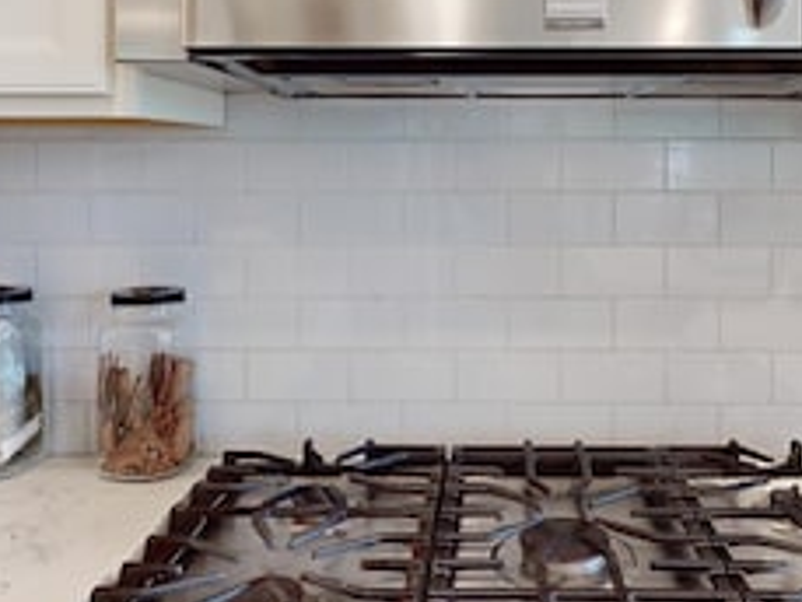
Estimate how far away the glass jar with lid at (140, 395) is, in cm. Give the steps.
Edges: (146, 284), (146, 481)
Actual size: about 25.6 cm
Apparent size = 481 - 284 = 197 px
Focal length: about 1010 px
Depth = focal length * actual size / apparent size = 1010 * 25.6 / 197 = 131.2 cm
